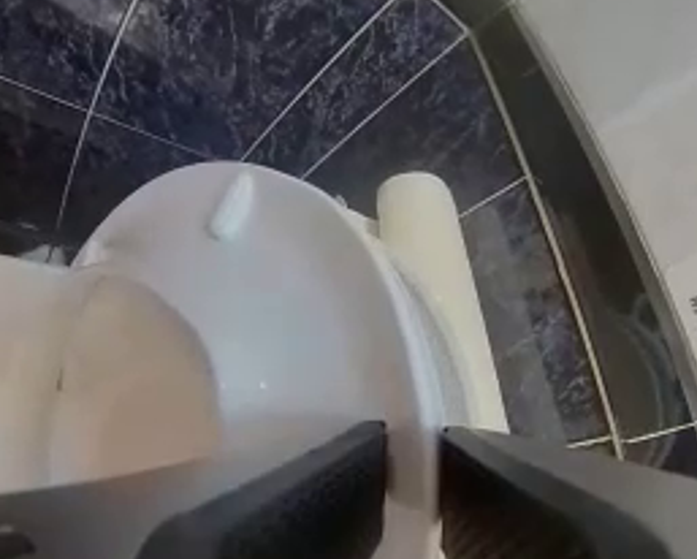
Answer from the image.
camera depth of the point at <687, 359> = 8.5 inches.
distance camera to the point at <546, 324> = 12.1 inches.
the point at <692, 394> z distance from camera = 8.3 inches.
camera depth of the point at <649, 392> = 9.2 inches.
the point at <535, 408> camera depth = 11.9 inches.
